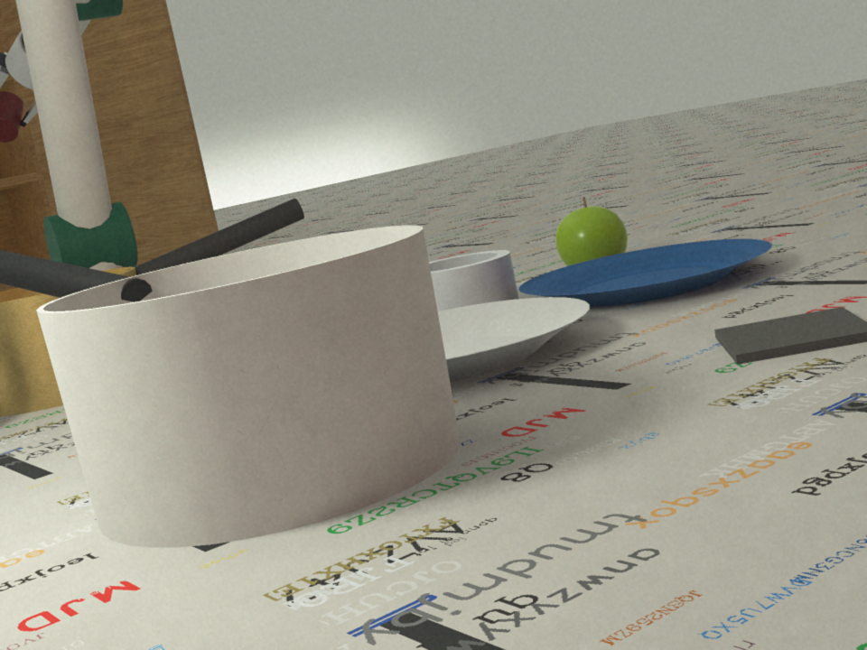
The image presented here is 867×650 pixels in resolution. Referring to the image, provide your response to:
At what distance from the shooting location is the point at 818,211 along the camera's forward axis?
125.6 centimetres

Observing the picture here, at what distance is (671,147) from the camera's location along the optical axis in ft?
10.028

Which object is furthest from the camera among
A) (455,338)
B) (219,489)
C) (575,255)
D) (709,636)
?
(575,255)

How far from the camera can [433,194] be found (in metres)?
3.119

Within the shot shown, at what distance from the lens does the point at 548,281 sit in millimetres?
1043

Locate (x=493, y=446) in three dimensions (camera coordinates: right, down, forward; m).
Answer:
(0.031, 0.062, 0.610)

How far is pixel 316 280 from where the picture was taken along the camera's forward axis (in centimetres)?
53.1

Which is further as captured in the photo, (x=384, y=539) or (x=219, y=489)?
(x=219, y=489)

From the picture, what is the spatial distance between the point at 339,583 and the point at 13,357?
0.618 meters

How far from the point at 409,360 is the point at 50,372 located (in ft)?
1.722

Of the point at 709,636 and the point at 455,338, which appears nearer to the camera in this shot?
the point at 709,636

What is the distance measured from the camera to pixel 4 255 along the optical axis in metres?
0.769

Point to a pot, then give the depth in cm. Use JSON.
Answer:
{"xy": [249, 384], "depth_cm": 52.7}

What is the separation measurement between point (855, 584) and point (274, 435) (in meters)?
0.261

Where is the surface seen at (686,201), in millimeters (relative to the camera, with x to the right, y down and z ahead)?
(347, -169, 1631)

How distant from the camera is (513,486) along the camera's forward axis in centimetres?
53.8

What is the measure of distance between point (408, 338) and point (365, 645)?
0.198m

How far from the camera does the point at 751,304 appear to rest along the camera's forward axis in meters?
0.838

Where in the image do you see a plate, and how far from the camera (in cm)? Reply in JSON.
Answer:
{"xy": [647, 272], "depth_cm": 105.3}
